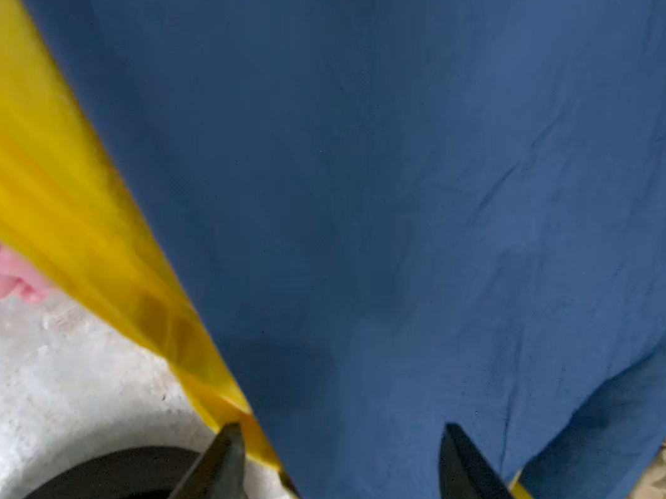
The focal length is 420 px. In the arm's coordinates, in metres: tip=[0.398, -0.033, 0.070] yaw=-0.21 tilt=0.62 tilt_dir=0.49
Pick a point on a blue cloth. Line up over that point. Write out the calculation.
Blue cloth: pixel (399, 107)
Spot straight below the gripper: (327, 433)
Error right in the picture ≈ 0.023 m
Error up in the picture ≈ 0.072 m
Picture right, in the arm's axes = (cos(yaw), sin(yaw)) = (cos(-0.21), sin(-0.21)) = (0.978, -0.208)
Picture up, in the arm's axes = (-sin(yaw), cos(yaw)) = (0.208, 0.978)
Move = error right × picture right + error up × picture up = 0.023 × (0.978, -0.208) + 0.072 × (0.208, 0.978) = (0.037, 0.066) m
Goal = tip + move = (0.398, -0.033) + (0.037, 0.066) = (0.435, 0.033) m
Distance to move = √(0.037² + 0.066²) = 0.076 m
Already lined up (within 0.02 m)? 0.076 ≥ 0.02, so no
